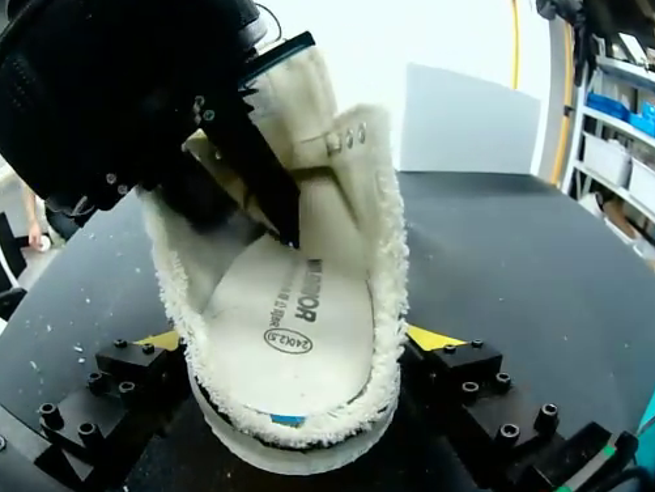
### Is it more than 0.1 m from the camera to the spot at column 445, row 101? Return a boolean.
True

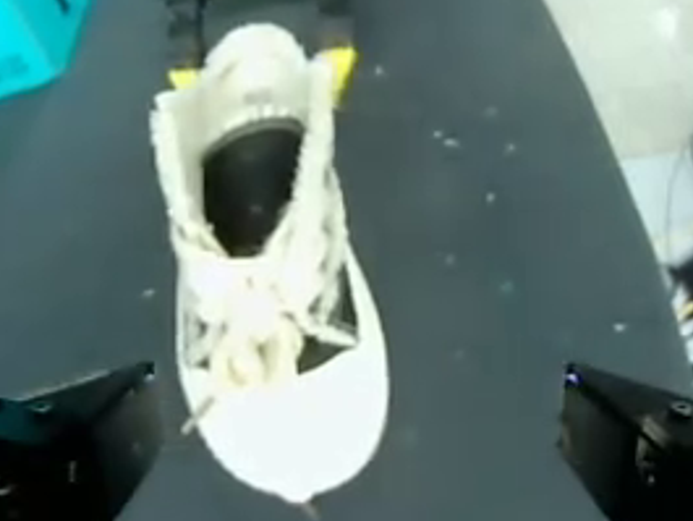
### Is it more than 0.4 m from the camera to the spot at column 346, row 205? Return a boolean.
False

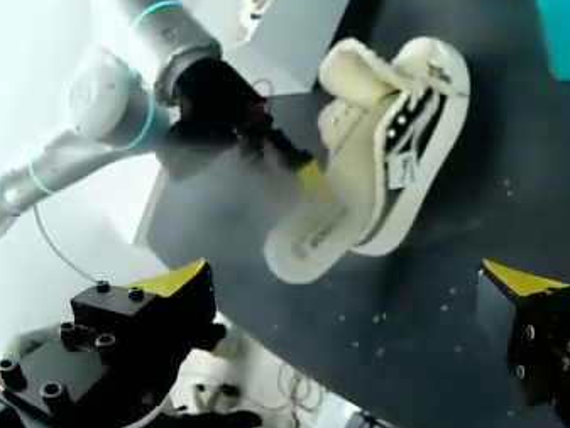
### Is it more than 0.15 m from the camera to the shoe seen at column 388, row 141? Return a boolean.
True

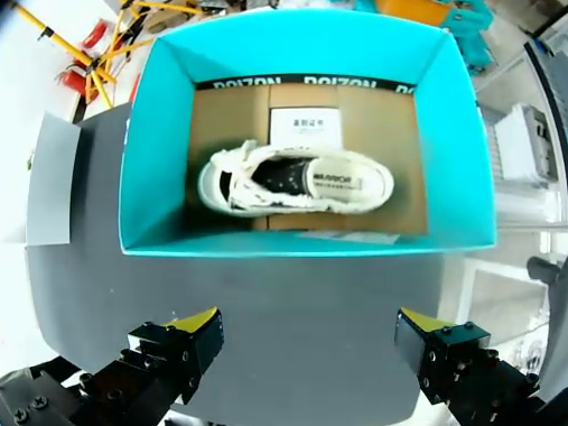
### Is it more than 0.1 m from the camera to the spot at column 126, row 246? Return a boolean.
True

